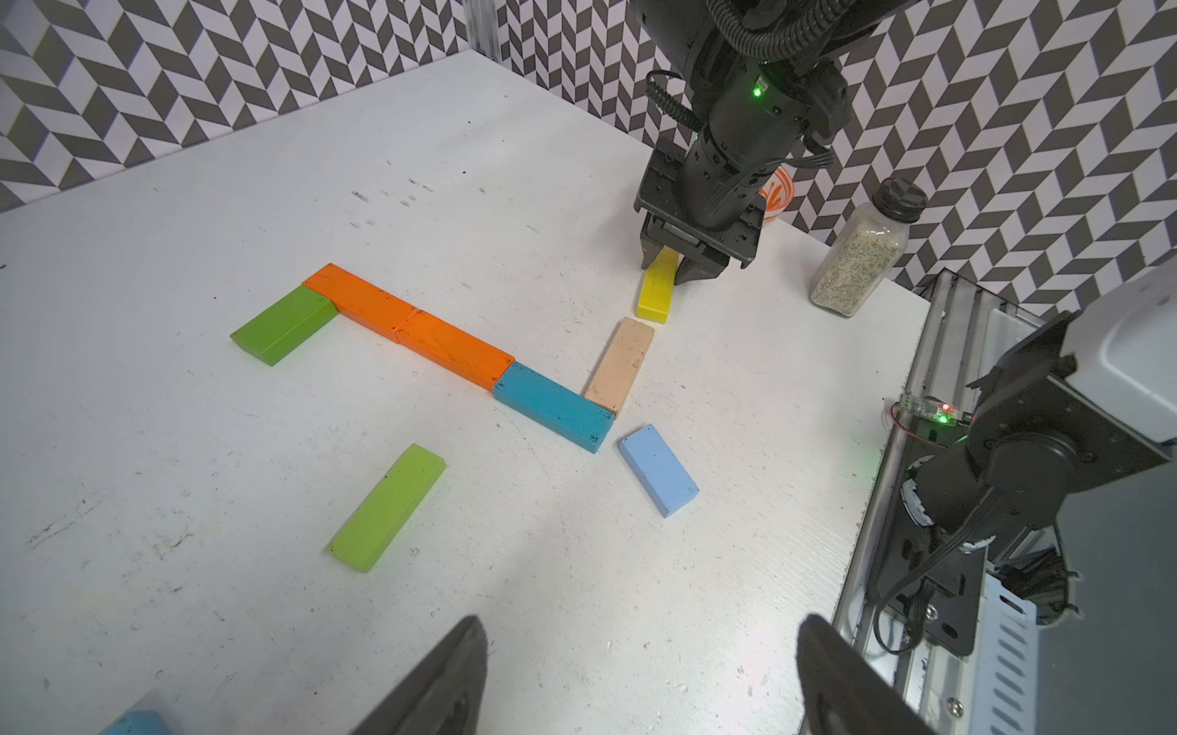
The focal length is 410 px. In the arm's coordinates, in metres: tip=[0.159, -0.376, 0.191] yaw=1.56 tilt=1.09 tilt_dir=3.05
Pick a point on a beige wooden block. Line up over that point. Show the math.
Beige wooden block: at (618, 366)
Spot straight below the gripper: (580, 670)
Error right in the picture ~ 0.021 m
Error up in the picture ~ 0.198 m
Picture right, in the arm's axes = (cos(yaw), sin(yaw)) = (cos(1.56), sin(1.56)) = (0.011, 1.000)
Picture up, in the arm's axes = (-sin(yaw), cos(yaw)) = (-1.000, 0.011)
Move = error right * picture right + error up * picture up = 0.021 * (0.011, 1.000) + 0.198 * (-1.000, 0.011) = (-0.198, 0.023) m
Target = tip + move = (0.159, -0.376) + (-0.198, 0.023) = (-0.039, -0.353) m
Distance to move = sqrt((-0.198)**2 + 0.023**2) = 0.199 m
Lined up before the move (within 0.02 m)? 0.199 >= 0.02, so no
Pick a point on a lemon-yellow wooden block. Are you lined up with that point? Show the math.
Lemon-yellow wooden block: at (656, 297)
Spot straight below the gripper: (580, 670)
Error right in the picture ~ 0.055 m
Error up in the picture ~ 0.274 m
Picture right, in the arm's axes = (cos(yaw), sin(yaw)) = (cos(1.56), sin(1.56)) = (0.011, 1.000)
Picture up, in the arm's axes = (-sin(yaw), cos(yaw)) = (-1.000, 0.011)
Move = error right * picture right + error up * picture up = 0.055 * (0.011, 1.000) + 0.274 * (-1.000, 0.011) = (-0.273, 0.058) m
Target = tip + move = (0.159, -0.376) + (-0.273, 0.058) = (-0.114, -0.318) m
Distance to move = sqrt((-0.273)**2 + 0.058**2) = 0.279 m
Lined up (within 0.02 m)? 0.279 >= 0.02, so no
